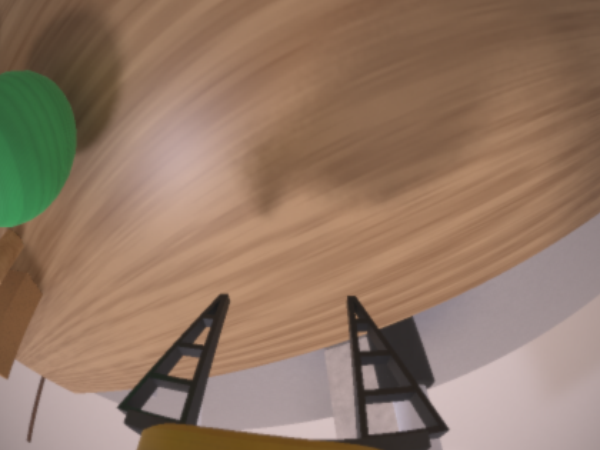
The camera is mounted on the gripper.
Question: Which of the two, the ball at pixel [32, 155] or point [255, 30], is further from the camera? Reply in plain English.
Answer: Between point [255, 30] and the ball at pixel [32, 155], the one that lies farther from the camera is point [255, 30].

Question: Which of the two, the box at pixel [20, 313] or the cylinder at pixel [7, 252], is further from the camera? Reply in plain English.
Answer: Between the cylinder at pixel [7, 252] and the box at pixel [20, 313], the one that lies farther from the camera is the box.

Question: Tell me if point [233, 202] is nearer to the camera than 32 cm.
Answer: Yes

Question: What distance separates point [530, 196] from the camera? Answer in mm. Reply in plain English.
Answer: From the viewpoint of this photo, point [530, 196] is 145 mm away.

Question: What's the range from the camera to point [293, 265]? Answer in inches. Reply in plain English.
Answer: The camera is separated from point [293, 265] by 6.6 in.

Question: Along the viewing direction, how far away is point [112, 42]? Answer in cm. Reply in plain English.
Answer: The camera is separated from point [112, 42] by 7.9 cm.

